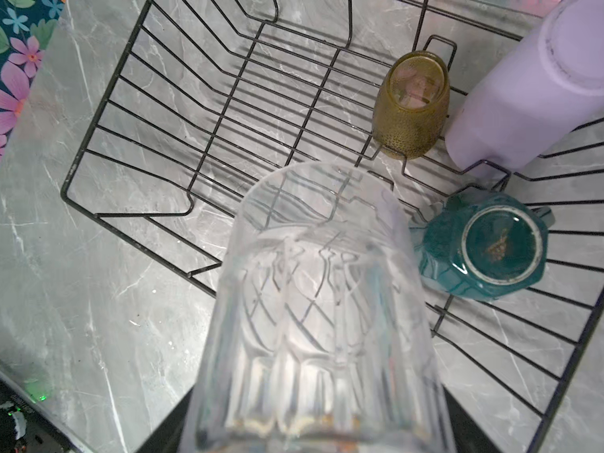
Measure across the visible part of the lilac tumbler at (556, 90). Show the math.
Actual size: about 6.4 cm
Opposite edges: (517, 44), (583, 122)
Size in the image = sqrt((583 - 517)^2 + (122 - 44)^2) = 102 px
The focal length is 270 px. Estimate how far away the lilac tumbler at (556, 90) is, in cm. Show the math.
Distance = focal length * actual size / size in the image = 270 * 6.4 / 102 = 16.9 cm
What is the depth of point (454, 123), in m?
0.26
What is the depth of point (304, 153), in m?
0.34
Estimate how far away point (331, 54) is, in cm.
34.6
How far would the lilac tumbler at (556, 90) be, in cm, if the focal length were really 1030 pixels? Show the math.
Distance = focal length * actual size / size in the image = 1030 * 6.4 / 102 = 64.6 cm
